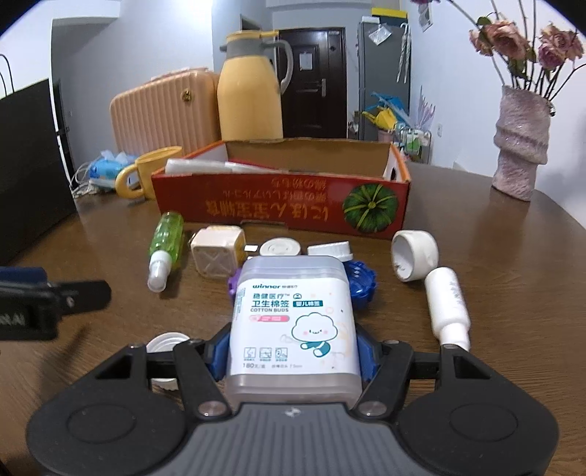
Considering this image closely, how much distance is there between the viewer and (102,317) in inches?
8.18

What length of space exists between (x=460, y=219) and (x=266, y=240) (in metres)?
0.278

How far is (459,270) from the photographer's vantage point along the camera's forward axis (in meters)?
0.245

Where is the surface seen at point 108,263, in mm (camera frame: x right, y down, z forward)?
(-228, 0, 280)

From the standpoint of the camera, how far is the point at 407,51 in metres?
2.012

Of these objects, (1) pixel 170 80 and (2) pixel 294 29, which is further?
(2) pixel 294 29

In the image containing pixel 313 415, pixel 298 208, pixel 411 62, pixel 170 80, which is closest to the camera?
pixel 313 415

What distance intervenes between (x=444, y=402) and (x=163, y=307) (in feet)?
0.737

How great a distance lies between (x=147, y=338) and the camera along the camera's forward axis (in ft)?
0.628

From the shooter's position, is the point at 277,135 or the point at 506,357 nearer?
the point at 506,357

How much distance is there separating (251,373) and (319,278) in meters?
0.063

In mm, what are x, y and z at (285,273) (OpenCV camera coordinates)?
(-5, 5, 148)

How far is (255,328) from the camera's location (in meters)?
0.122

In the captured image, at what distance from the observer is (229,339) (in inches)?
4.89

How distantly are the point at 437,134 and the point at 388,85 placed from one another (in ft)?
4.184

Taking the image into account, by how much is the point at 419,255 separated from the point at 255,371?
0.165 m

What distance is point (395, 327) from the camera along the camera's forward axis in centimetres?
19.3

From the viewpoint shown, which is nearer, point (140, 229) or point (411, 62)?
point (140, 229)

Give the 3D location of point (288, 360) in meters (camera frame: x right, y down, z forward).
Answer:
(-0.002, 0.041, 0.110)

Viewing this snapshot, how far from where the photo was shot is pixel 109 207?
1.452ft

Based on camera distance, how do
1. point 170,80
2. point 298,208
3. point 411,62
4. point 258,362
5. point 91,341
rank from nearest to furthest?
point 258,362 → point 91,341 → point 298,208 → point 170,80 → point 411,62

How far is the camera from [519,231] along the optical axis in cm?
31.1

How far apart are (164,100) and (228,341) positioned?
1.962 ft
